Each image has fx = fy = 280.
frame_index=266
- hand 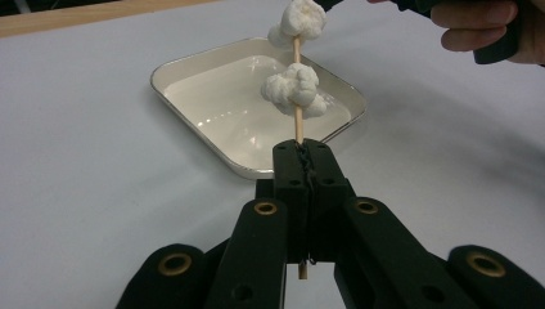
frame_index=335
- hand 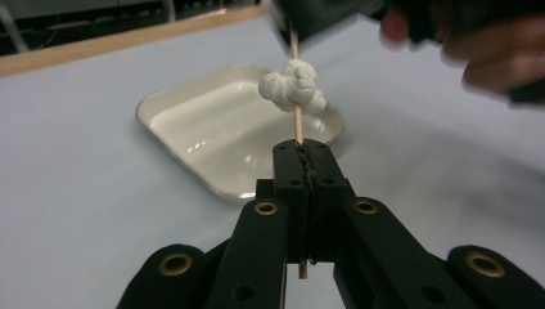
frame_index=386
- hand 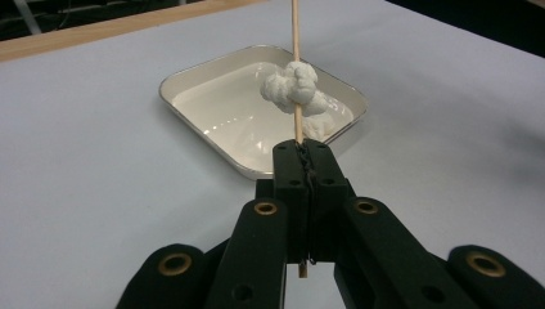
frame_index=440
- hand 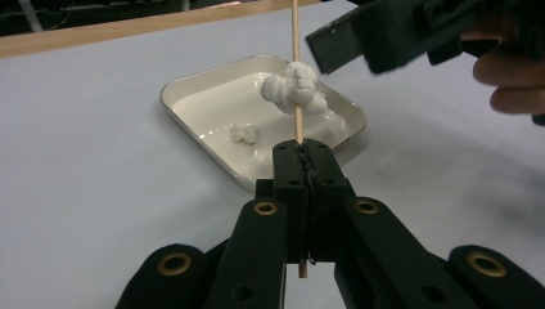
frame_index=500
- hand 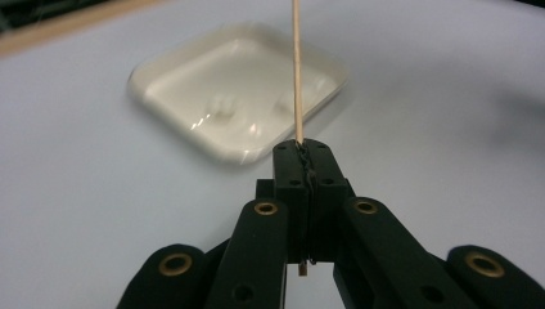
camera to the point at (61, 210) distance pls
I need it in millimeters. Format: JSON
{"result_mm": 176}
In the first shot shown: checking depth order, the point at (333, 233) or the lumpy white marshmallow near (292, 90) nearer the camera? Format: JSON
{"result": "point at (333, 233)"}
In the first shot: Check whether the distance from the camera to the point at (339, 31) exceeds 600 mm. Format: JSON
{"result": false}
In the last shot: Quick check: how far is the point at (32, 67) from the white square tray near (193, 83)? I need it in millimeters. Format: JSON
{"result_mm": 164}
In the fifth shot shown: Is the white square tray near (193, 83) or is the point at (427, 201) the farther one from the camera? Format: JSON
{"result": "white square tray near (193, 83)"}
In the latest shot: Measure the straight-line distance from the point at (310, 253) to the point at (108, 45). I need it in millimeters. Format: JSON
{"result_mm": 328}
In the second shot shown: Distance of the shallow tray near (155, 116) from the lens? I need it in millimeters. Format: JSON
{"result_mm": 263}
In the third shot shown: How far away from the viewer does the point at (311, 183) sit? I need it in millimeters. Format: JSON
{"result_mm": 83}
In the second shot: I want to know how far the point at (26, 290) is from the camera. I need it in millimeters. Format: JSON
{"result_mm": 153}
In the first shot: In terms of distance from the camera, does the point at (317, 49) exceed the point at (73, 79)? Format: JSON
{"result": true}
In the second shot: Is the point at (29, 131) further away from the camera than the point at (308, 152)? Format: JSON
{"result": true}
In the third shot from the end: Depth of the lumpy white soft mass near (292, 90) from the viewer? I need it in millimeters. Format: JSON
{"result_mm": 138}
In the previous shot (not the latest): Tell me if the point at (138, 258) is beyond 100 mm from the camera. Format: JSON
{"result": true}
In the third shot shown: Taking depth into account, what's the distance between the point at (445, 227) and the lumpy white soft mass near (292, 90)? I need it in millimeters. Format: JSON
{"result_mm": 152}
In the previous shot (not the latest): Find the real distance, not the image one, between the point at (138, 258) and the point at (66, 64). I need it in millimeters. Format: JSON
{"result_mm": 240}
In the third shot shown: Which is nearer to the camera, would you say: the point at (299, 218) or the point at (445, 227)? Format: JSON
{"result": "point at (299, 218)"}
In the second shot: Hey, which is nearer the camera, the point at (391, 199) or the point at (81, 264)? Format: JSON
{"result": "point at (81, 264)"}
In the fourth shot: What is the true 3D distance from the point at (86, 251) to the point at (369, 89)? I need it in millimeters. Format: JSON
{"result_mm": 316}
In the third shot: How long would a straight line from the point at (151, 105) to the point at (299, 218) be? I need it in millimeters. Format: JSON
{"result_mm": 223}
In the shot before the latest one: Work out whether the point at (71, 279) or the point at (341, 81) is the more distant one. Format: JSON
{"result": "point at (341, 81)"}
